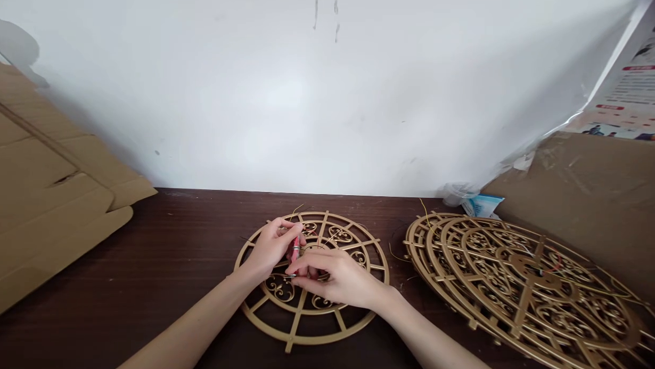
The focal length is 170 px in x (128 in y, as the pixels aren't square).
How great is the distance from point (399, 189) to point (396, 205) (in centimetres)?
6.4

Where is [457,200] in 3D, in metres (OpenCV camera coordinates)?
(0.380, 0.060, 0.499)

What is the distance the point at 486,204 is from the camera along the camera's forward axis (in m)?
0.462

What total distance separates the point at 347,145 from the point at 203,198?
402mm

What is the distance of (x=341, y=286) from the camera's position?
8.01 inches

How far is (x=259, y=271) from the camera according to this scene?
222 millimetres

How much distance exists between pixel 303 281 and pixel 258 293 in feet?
0.269

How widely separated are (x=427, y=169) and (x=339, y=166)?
0.235m

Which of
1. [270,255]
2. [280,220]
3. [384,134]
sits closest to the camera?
[270,255]

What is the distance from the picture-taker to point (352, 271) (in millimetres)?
207

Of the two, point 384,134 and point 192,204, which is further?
point 192,204

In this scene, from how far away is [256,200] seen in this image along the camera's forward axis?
1.458 feet

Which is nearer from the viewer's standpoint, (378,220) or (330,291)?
(330,291)

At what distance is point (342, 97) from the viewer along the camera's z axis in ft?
1.025

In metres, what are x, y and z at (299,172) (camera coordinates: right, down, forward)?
(-0.070, -0.040, 0.415)

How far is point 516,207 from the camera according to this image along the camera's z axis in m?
0.444

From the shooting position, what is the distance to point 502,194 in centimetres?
47.3

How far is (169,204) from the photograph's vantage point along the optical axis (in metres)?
0.401

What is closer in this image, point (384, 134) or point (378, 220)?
point (384, 134)

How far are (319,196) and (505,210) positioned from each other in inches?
20.10

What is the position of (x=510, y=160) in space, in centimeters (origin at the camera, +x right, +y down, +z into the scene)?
(46.7, -7.9, 44.0)

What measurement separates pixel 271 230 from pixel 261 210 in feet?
0.501

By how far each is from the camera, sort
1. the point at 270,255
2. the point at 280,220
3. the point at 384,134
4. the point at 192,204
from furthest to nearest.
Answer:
1. the point at 192,204
2. the point at 384,134
3. the point at 280,220
4. the point at 270,255
